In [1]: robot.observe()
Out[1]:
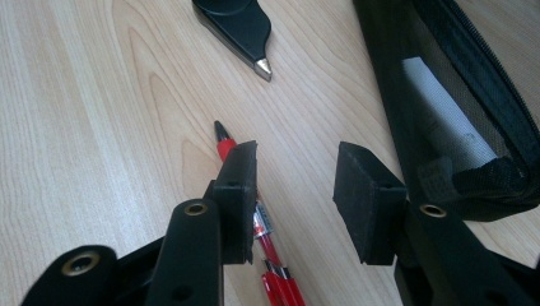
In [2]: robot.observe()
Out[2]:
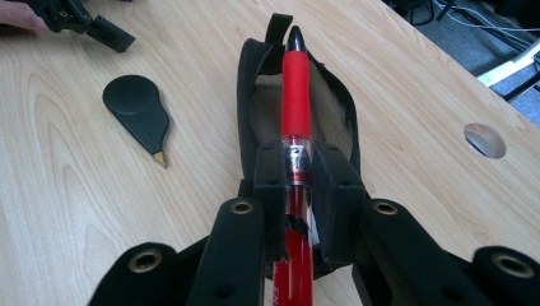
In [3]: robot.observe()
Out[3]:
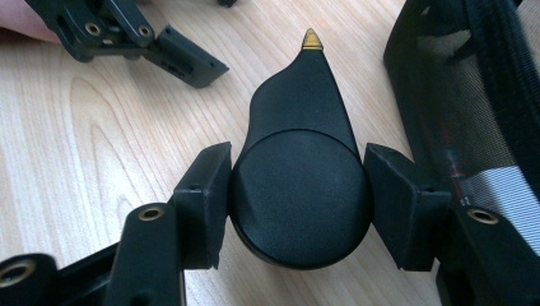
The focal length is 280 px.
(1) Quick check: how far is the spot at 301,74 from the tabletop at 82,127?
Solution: 13.3cm
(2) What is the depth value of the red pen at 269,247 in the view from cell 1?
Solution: 14.0cm
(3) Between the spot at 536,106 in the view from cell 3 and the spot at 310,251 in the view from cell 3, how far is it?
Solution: 7.4cm
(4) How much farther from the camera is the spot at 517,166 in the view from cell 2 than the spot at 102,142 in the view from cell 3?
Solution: 15.1cm
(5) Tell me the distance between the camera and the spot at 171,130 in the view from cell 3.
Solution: 15.8cm
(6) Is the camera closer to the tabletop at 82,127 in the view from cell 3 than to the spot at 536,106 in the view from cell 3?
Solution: no
